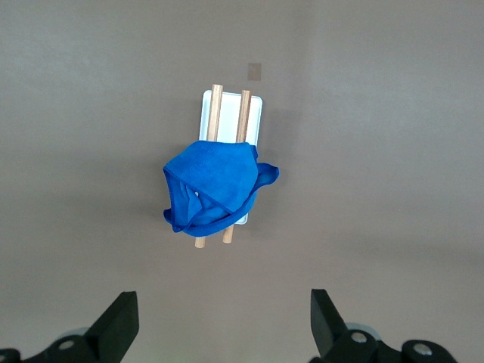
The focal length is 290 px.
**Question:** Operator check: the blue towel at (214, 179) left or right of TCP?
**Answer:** Left, as far as I can tell.

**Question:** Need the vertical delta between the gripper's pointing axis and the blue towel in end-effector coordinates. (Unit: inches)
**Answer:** Jog 1.9 in up.

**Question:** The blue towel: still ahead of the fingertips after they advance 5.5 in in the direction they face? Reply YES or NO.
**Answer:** YES.

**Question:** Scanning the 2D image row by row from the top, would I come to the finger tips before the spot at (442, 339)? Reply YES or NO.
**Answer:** YES.

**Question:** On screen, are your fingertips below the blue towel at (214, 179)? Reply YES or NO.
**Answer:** YES.

